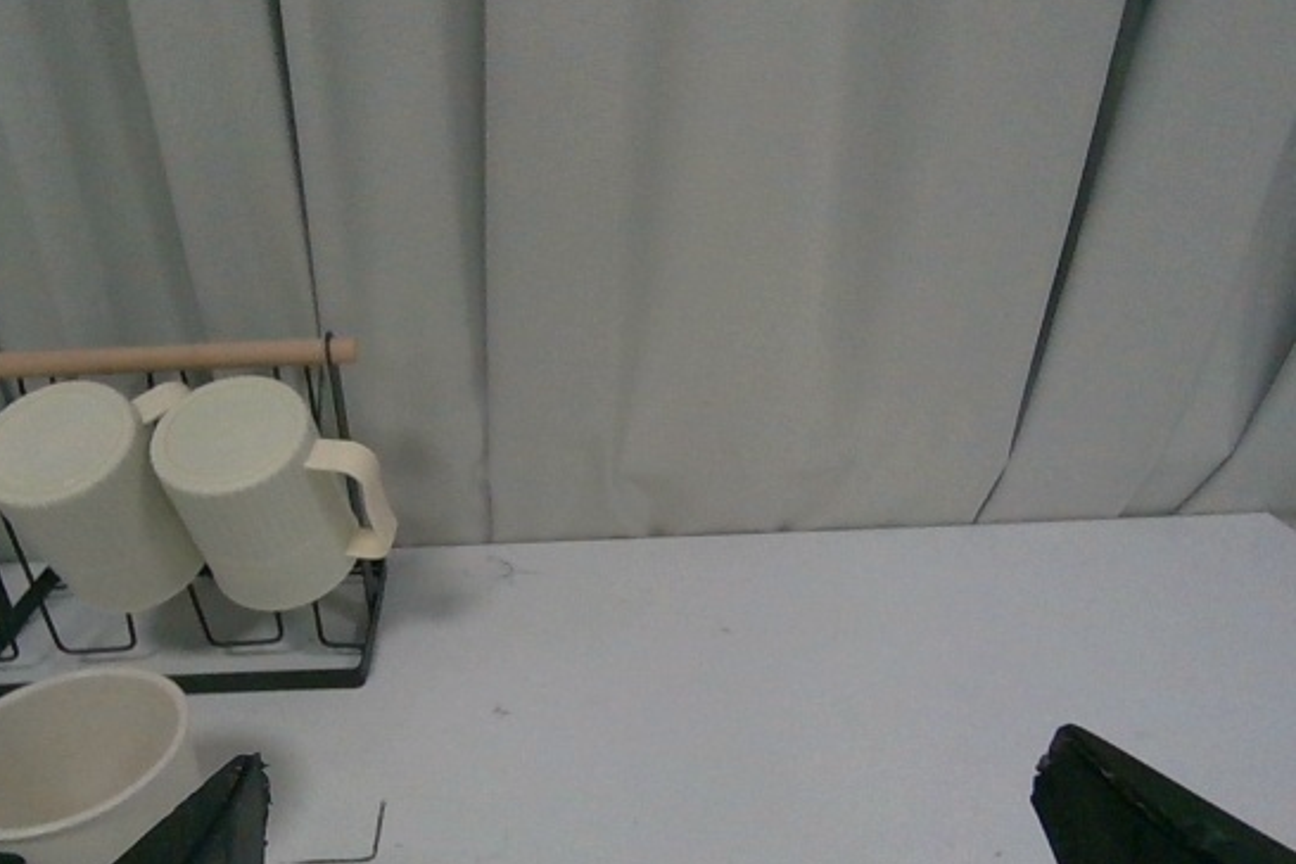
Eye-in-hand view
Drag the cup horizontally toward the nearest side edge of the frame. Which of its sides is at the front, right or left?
left
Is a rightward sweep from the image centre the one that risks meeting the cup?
no
